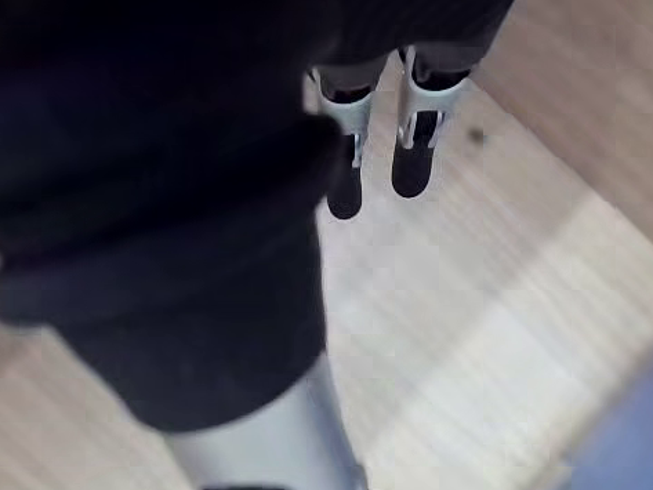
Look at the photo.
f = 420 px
(1) Need the closer of the bare wooden shelf at pixel (486, 296) and the point at (228, 294) to the camera. Return JSON.
Solution: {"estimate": "point at (228, 294)"}
(2) How far apart, point to point, are the point at (409, 51) and the bare wooden shelf at pixel (486, 296), in inches? Roughly is fine. Return JSON.
Solution: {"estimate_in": 11}
(3) The point at (409, 51) — depth, in inches? Roughly is fine. Return JSON.
Solution: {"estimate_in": 4}
(4) Depth of the point at (329, 156) from the viewer, in inches? Roughly is fine. Return JSON.
Solution: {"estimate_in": 2}
(5) What's the 3D distance the point at (28, 231) to the point at (318, 424), in inches? Roughly is fine. Return JSON.
Solution: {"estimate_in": 2}
(6) Now find how far the point at (329, 156) is from the point at (228, 294). Use inches. Roughly is fine. Return JSON.
Solution: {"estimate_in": 1}
(7) Is the point at (318, 424) more than 1 in from where the picture was taken? Return JSON.
Solution: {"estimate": true}
